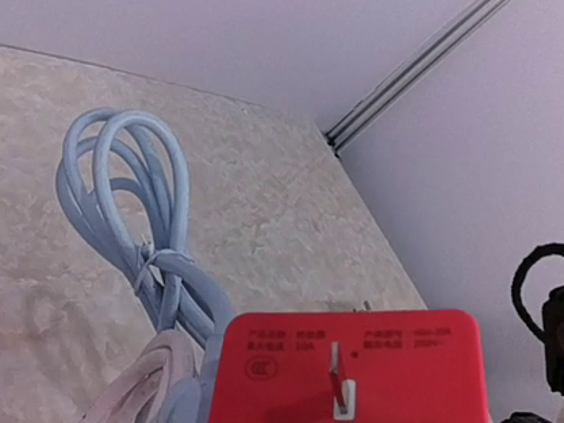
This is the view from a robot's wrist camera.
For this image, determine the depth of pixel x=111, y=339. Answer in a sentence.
It's 0.345 m away.
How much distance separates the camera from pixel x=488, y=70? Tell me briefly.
Roughly 0.753 m from the viewpoint.
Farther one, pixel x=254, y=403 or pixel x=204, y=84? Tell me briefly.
Probably pixel x=204, y=84.
